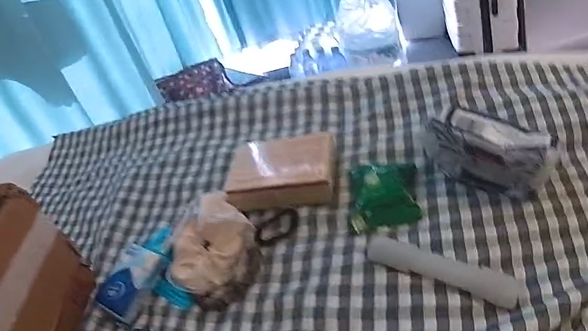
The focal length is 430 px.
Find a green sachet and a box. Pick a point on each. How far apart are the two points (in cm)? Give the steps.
Green sachet: at (383, 191), depth ≈ 37.3 cm
Box: at (278, 172), depth ≈ 41.4 cm
Gap in the image plane ≈ 9.7 cm
Depth gap = 41.4 - 37.3 = 4.1 cm
Total distance = √(gap in the image plane² + depth gap²) = √(9.7² + 4.1²) = 10.5 cm
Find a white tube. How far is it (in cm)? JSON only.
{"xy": [491, 286], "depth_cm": 30.2}
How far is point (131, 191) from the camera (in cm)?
50.2
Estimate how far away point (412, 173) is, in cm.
40.5
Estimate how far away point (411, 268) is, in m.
0.331
